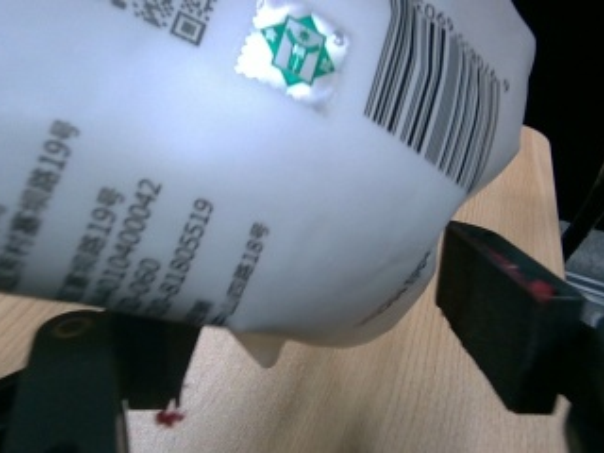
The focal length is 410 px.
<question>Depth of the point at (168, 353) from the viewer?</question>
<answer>Around 2.6 in</answer>
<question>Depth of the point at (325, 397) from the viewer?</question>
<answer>Around 5.6 in</answer>
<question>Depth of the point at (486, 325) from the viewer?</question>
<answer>Around 3.3 in</answer>
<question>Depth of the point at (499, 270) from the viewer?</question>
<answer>Around 3.2 in</answer>
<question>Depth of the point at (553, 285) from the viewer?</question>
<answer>Around 2.9 in</answer>
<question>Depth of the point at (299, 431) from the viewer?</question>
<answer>Around 5.2 in</answer>
